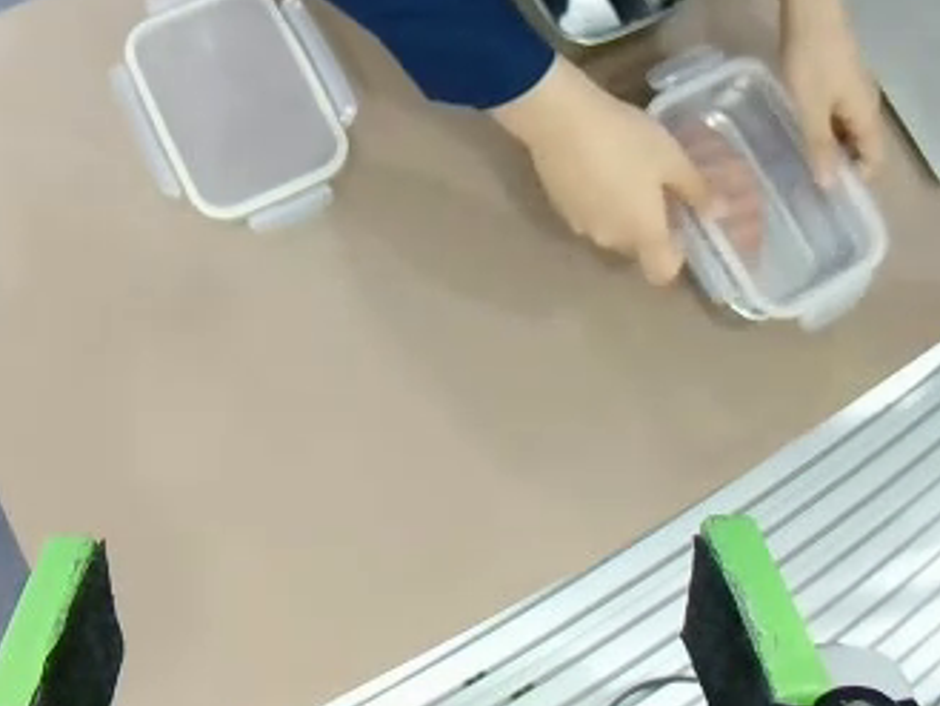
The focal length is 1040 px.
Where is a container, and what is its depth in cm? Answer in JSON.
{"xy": [235, 92], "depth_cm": 79.4}
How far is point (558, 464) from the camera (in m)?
0.73
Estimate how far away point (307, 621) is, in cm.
68.2
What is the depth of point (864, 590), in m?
0.86
